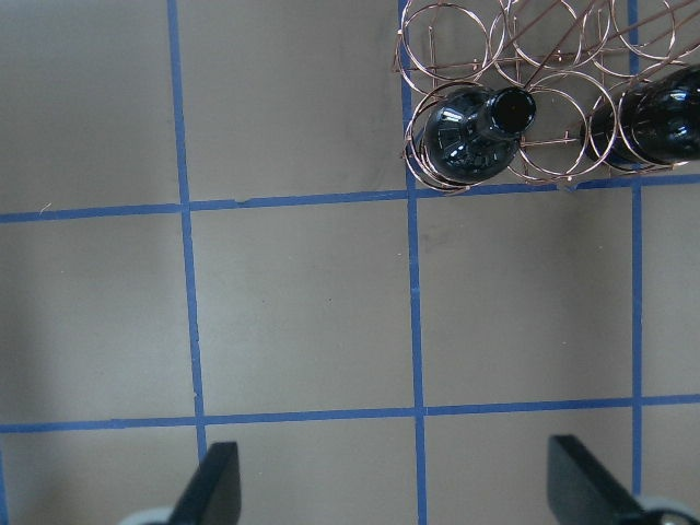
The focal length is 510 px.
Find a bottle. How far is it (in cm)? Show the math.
Location: (455, 128)
Endpoints: (435, 108), (516, 151)
Span in pixels = √((516 - 435)² + (151 - 108)²) = 92 px
Real span ≈ 6.9 cm
Distance from the camera = focal length × real span / span in pixels = 510 × 6.9 / 92 = 38.2 cm
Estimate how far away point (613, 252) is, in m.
0.54
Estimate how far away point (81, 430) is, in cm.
57.2
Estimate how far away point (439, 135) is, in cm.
37.5
